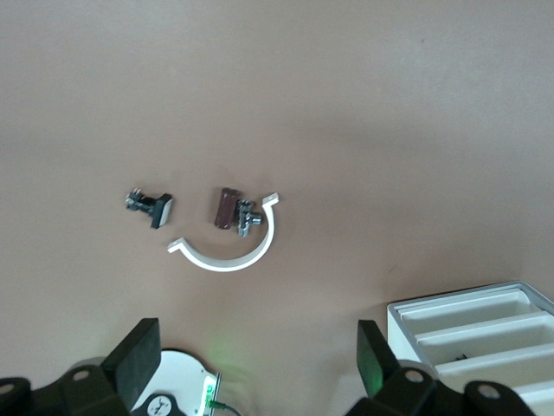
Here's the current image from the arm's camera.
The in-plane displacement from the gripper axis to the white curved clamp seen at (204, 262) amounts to 11.7 cm to the left and 5.7 cm down.
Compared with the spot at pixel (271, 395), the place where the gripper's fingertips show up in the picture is higher.
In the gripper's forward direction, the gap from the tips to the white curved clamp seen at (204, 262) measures 39.6 cm.
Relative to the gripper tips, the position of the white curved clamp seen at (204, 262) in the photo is higher.
